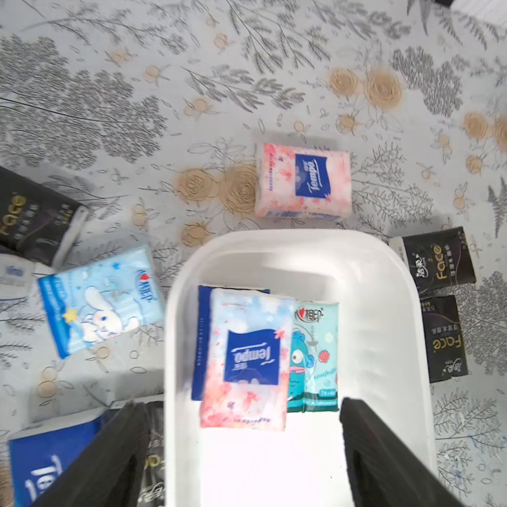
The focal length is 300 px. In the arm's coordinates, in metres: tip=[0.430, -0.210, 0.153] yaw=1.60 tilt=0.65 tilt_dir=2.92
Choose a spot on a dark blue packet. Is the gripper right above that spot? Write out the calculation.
Dark blue packet: pixel (202, 341)
Where the gripper would land: (213, 361)
Offset right in the image ≈ -0.006 m
Offset up in the image ≈ 0.009 m
Image right, in the arm's axes = (cos(yaw), sin(yaw)) = (cos(1.60), sin(1.60)) = (-0.029, 1.000)
Image up, in the arm's axes = (-sin(yaw), cos(yaw)) = (-1.000, -0.029)
Move = offset right × image right + offset up × image up = -0.006 × (-0.029, 1.000) + 0.009 × (-1.000, -0.029) = (-0.009, -0.006) m
Target = tip + move = (0.430, -0.210) + (-0.009, -0.006) = (0.421, -0.216) m
Length of the move = √((-0.009)² + (-0.006)²) = 0.011 m
Lined up (within 0.02 m)? 0.011 < 0.02, so yes
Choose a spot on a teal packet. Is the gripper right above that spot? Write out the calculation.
Teal packet: pixel (314, 354)
Where the gripper would land: (213, 361)
Offset right in the image ≈ 0.075 m
Offset up in the image ≈ -0.004 m
Image right, in the arm's axes = (cos(yaw), sin(yaw)) = (cos(1.60), sin(1.60)) = (-0.029, 1.000)
Image up, in the arm's axes = (-sin(yaw), cos(yaw)) = (-1.000, -0.029)
Move = offset right × image right + offset up × image up = 0.075 × (-0.029, 1.000) + (-0.004) × (-1.000, -0.029) = (0.002, 0.075) m
Target = tip + move = (0.430, -0.210) + (0.002, 0.075) = (0.432, -0.135) m
Length of the move = √(0.002² + 0.075²) = 0.075 m
Lined up (within 0.02 m)? 0.075 ≥ 0.02, so no
